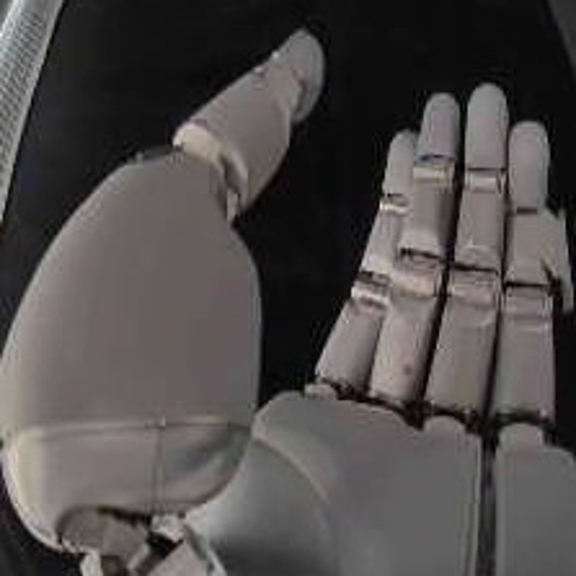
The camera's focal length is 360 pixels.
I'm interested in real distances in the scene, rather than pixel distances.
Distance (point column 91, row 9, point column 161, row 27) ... 60.3cm
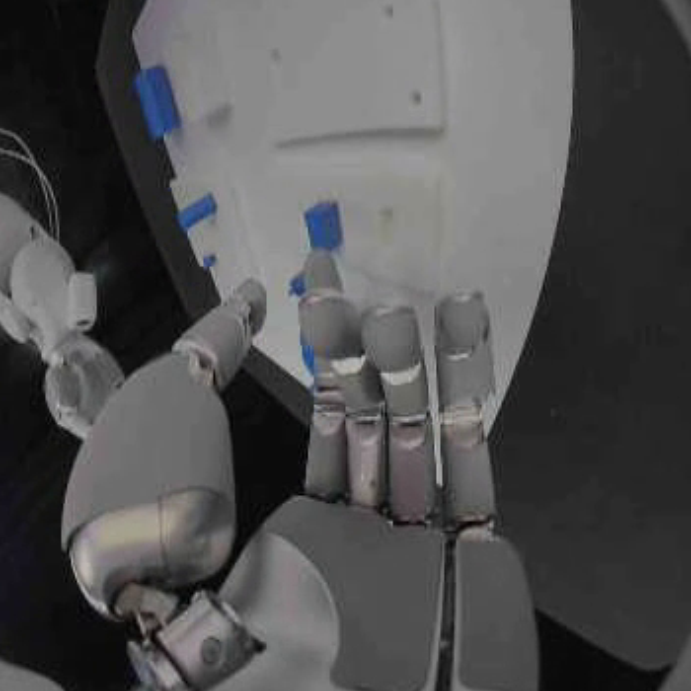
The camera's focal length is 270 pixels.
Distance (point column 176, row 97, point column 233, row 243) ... 13.9cm
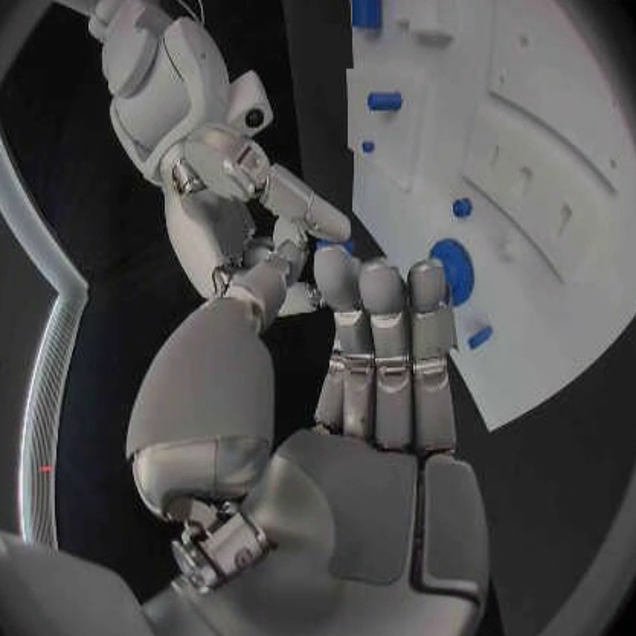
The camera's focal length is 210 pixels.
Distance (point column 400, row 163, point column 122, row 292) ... 160.9cm
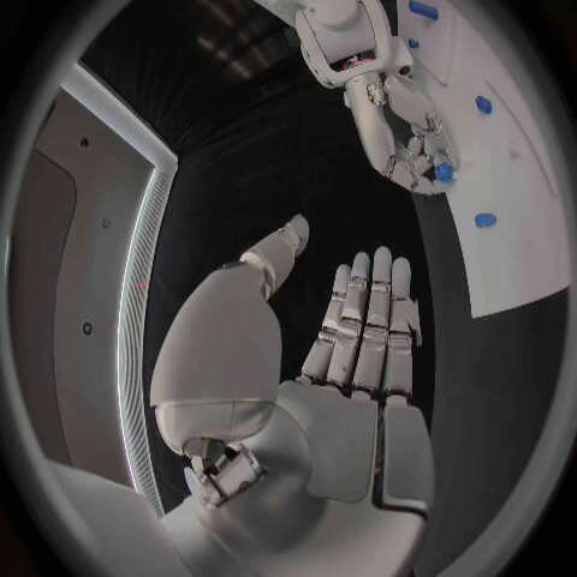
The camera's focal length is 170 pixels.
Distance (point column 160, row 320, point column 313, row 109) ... 158.8cm
